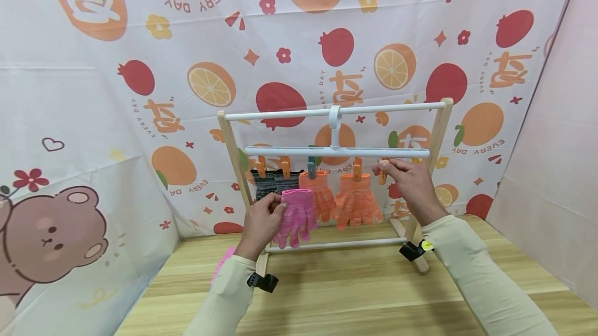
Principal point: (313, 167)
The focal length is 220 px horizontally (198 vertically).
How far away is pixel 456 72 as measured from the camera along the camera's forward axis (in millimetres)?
538

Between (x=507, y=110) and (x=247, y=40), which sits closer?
(x=247, y=40)

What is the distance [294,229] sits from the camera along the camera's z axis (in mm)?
502

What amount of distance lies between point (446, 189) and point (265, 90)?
647mm

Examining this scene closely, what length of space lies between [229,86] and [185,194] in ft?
1.222

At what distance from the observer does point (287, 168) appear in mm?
465

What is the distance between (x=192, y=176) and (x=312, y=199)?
34.8cm

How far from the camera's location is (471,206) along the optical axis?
75.4cm

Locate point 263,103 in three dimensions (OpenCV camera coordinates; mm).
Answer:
(-115, -162, 505)

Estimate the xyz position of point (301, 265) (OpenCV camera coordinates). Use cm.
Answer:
(-3.2, 29.8, 60.0)

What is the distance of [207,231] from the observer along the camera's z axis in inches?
28.08

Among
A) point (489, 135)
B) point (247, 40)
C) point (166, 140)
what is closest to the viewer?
point (247, 40)

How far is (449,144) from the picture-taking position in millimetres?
644

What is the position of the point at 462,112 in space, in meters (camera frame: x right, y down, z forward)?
(0.407, -0.166, 0.602)

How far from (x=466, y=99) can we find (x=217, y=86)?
2.043 feet

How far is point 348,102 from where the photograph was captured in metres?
0.522

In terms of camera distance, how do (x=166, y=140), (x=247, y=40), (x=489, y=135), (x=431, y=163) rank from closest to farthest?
(x=247, y=40), (x=431, y=163), (x=166, y=140), (x=489, y=135)

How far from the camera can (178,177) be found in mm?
601

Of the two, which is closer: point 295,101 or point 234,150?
point 234,150

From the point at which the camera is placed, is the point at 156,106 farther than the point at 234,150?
Yes

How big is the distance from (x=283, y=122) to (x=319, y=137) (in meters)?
0.099

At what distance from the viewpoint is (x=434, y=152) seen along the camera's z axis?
1.568 feet

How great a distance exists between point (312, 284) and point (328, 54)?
0.593m
